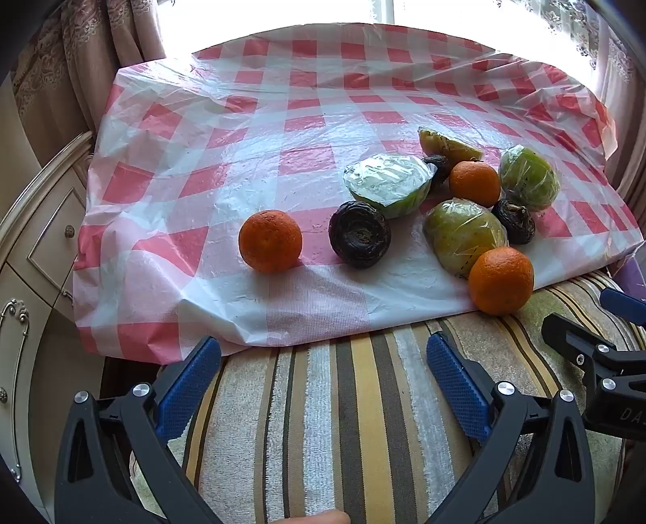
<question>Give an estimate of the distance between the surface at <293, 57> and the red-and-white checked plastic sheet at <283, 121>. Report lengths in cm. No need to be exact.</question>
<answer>I get 27 cm.</answer>
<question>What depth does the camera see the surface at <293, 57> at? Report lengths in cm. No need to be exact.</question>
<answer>Roughly 41 cm from the viewpoint.</answer>
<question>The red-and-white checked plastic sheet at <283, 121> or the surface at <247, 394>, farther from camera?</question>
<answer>The red-and-white checked plastic sheet at <283, 121>, it's more distant.</answer>
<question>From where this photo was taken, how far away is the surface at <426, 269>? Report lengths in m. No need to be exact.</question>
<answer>About 0.15 m.</answer>
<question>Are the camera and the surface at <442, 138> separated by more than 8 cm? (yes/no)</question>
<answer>Yes.</answer>
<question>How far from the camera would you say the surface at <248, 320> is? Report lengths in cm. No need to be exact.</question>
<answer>Close to 14 cm.</answer>
